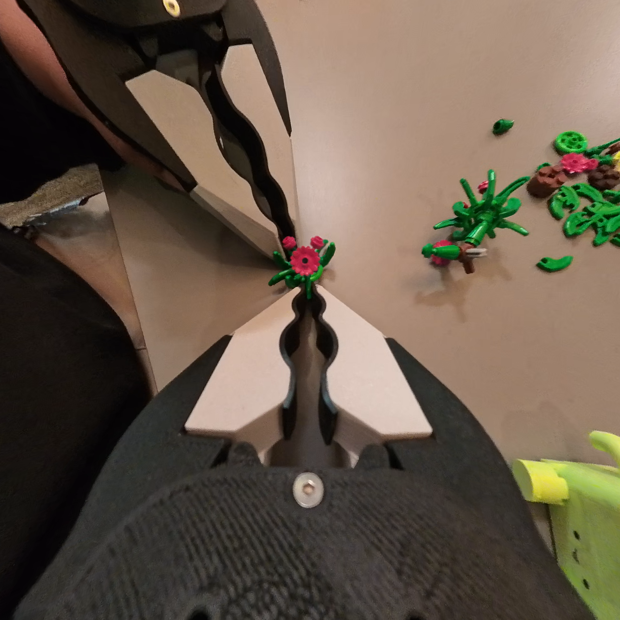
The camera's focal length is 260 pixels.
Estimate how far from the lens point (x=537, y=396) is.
13.5 cm
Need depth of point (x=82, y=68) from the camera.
9.2 cm
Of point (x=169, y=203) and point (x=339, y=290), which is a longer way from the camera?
point (x=169, y=203)
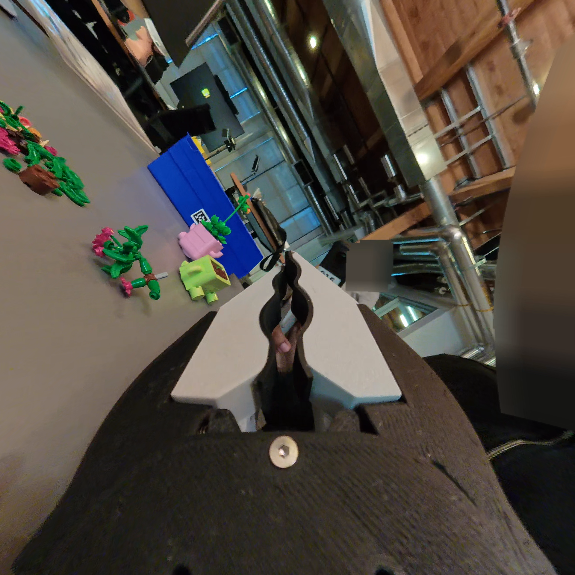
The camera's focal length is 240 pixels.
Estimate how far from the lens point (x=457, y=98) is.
265.7 cm
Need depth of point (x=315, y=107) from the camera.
446.6 cm
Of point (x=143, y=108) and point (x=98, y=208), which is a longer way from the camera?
point (x=143, y=108)
